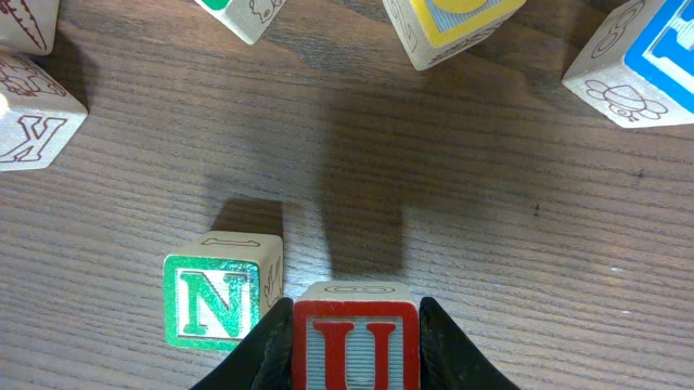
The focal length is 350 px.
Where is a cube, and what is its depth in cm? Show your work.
Position in the image: (355, 352)
Endpoints: (294, 335), (419, 335)
Span in the image = 419 - 294 = 125 px
Real span ≈ 2.8 cm
Depth = focal length · real span / span in the image = 350 · 2.8 / 125 = 7.8 cm
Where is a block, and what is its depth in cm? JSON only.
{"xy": [630, 75], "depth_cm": 9.6}
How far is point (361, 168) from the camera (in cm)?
12.9
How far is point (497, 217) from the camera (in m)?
0.130
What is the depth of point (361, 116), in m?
0.127
